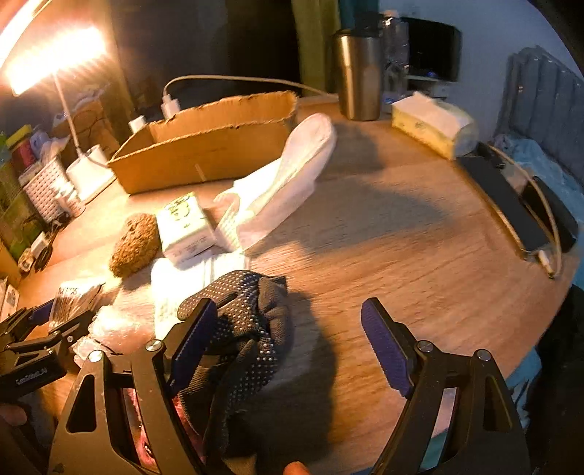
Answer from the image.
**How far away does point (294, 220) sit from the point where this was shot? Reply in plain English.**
Maybe 20.0 cm.

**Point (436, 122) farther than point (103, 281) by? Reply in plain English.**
The gap is 4.5 cm.

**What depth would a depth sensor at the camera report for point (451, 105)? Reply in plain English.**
I'd say 22.8 cm.

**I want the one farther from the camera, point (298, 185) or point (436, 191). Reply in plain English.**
Point (436, 191) is more distant.

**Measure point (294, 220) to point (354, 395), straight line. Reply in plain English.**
Roughly 14.8 cm in a straight line.

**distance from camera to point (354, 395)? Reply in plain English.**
Roughly 10.4 cm.

